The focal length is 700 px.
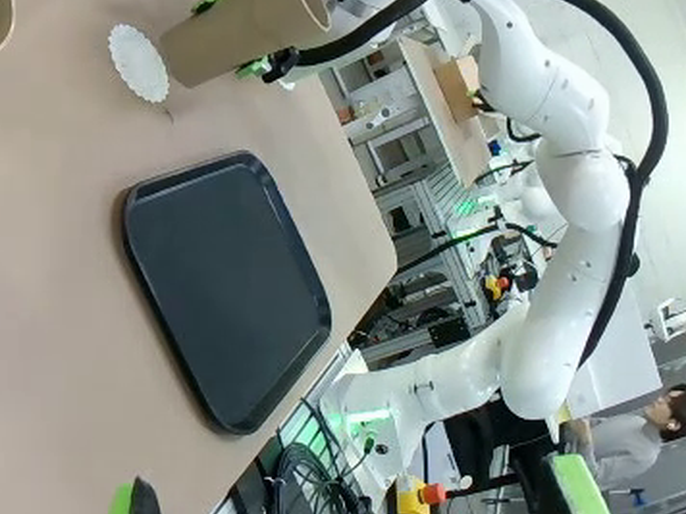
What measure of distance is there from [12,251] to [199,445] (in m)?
0.24

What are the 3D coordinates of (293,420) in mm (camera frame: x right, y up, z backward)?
(-74, -249, -1040)

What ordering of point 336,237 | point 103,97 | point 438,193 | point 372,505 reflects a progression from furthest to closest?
1. point 438,193
2. point 372,505
3. point 336,237
4. point 103,97

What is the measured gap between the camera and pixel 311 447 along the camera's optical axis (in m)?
1.06

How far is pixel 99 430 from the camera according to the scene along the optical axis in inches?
19.48

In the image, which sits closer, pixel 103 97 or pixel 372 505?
pixel 103 97

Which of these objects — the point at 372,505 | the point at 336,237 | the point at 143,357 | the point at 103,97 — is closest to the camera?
the point at 143,357

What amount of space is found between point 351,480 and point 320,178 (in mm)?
491

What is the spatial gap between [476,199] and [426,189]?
0.21m

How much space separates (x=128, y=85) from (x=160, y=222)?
0.16 meters

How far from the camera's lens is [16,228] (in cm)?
48.9

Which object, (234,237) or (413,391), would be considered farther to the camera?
(413,391)

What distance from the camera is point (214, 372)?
2.153 feet

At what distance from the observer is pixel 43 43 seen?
58.6 centimetres

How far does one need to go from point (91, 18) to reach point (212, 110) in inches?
8.39

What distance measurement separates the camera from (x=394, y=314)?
2.88 meters

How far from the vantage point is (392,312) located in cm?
288.6

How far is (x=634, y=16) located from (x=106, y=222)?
190.95 inches

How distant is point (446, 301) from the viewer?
283.8 centimetres

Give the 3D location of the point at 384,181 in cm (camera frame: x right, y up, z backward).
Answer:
(19.0, 34.3, -317.3)

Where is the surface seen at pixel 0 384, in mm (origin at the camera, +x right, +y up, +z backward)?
(-231, -86, -428)

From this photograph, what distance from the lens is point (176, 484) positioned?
55.2 centimetres

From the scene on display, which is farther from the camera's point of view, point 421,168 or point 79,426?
point 421,168
